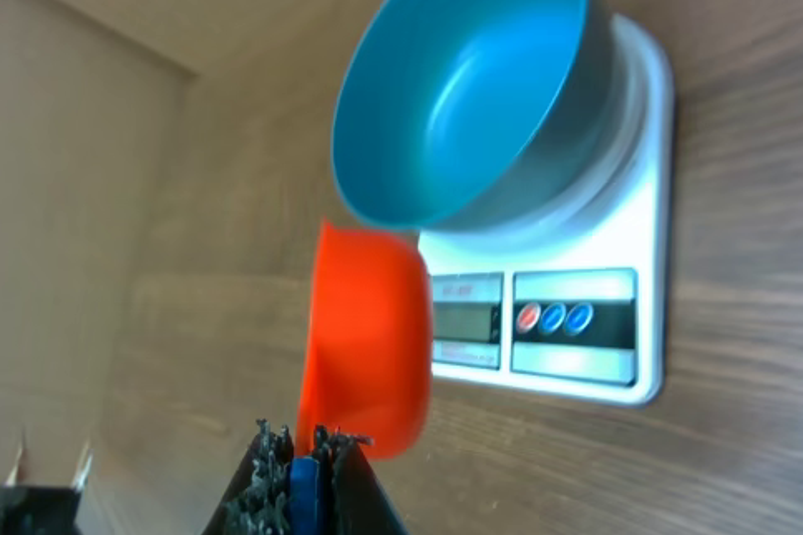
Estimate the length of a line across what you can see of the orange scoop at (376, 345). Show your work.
Actual span ≈ 2.8 cm
Edge pixels: (309, 338), (430, 352)
Apparent span = √((430 − 309)² + (352 − 338)²) = 122 px
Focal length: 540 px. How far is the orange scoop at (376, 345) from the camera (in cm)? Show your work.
Depth = focal length × actual span ÷ apparent span = 540 × 2.8 ÷ 122 = 12.4 cm
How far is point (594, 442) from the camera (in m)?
0.267
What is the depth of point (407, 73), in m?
0.348
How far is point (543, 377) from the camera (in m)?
0.282
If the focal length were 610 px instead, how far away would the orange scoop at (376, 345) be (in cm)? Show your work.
Depth = focal length × actual span ÷ apparent span = 610 × 2.8 ÷ 122 = 14.0 cm
